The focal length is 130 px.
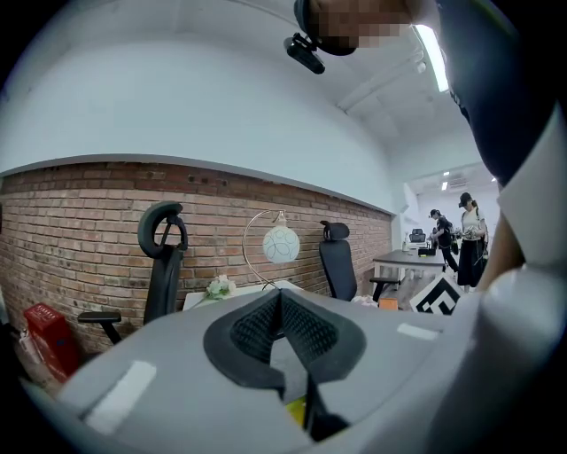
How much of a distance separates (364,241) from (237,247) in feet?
5.14

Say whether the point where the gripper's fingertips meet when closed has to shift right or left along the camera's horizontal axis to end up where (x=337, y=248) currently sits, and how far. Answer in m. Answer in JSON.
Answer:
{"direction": "right", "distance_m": 0.429}

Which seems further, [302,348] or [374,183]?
[374,183]

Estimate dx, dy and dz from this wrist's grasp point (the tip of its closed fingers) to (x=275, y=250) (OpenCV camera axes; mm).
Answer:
(-24, 27, 309)

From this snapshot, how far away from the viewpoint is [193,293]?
1.878 ft

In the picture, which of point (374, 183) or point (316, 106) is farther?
point (374, 183)

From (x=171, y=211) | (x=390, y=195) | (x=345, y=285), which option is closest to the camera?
(x=171, y=211)

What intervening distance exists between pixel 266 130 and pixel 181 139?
1.726 ft

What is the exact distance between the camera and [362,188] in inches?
55.37

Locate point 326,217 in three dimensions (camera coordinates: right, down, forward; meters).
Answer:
(0.427, -0.070, 1.191)

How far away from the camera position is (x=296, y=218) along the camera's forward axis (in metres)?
1.00

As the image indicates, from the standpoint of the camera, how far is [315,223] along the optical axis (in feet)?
3.65

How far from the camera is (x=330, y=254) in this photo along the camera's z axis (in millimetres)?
894

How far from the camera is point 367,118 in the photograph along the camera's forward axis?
181.9 cm

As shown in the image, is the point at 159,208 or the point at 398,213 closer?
the point at 159,208

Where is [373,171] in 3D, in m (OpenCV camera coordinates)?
(1.406, -0.809, 1.699)

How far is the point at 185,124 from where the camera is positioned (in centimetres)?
52.3

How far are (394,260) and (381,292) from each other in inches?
19.37

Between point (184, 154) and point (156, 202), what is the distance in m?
0.29

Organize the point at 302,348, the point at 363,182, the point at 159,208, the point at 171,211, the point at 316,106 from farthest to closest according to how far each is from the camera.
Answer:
1. the point at 363,182
2. the point at 316,106
3. the point at 171,211
4. the point at 159,208
5. the point at 302,348

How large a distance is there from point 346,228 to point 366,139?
180.7cm

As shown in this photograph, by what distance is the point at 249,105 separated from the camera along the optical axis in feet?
2.39

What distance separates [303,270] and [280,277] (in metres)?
0.21

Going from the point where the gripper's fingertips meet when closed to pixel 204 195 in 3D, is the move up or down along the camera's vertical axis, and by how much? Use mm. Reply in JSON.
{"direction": "up", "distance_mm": 221}

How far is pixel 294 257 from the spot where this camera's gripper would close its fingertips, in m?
0.35

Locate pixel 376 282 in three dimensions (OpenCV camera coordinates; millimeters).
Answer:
(800, 473, 915)

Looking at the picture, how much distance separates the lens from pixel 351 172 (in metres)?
1.30
